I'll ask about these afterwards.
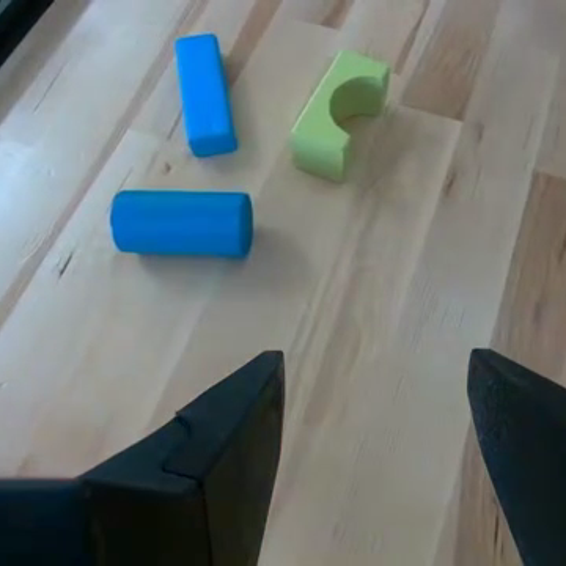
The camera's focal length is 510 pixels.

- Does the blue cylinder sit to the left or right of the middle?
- left
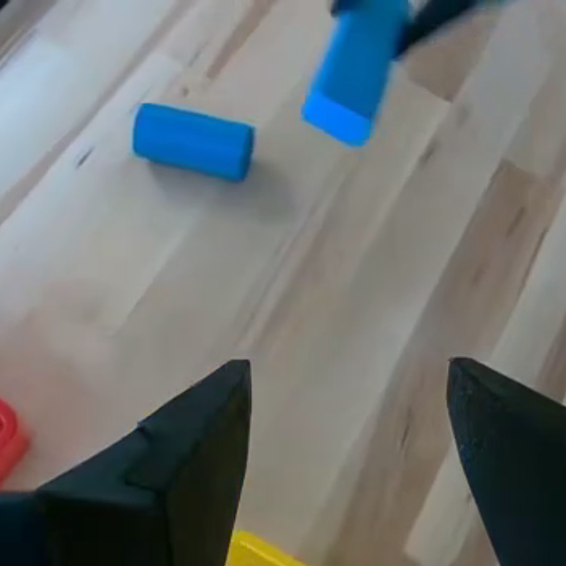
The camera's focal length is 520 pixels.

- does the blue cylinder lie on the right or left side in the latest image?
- left
